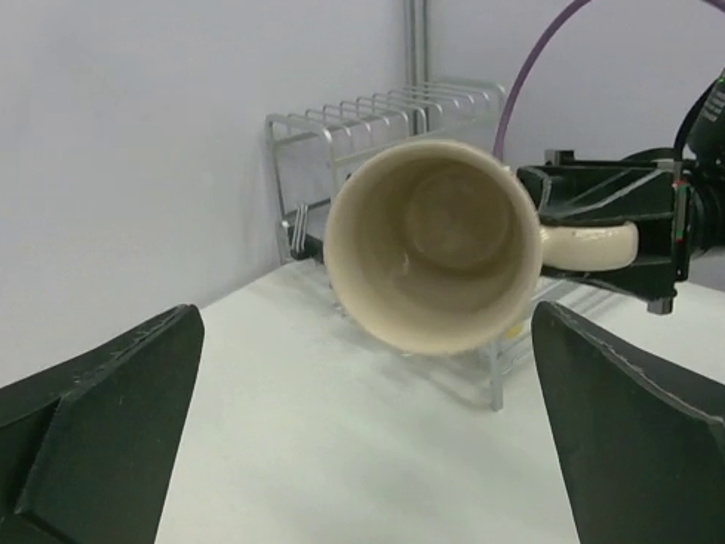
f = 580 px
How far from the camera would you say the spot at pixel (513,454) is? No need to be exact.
roughly 527 mm

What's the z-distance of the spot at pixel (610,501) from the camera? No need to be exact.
roughly 104 mm

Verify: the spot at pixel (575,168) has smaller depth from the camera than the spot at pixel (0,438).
no

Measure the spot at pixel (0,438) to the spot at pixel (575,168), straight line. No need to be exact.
roughly 318 mm

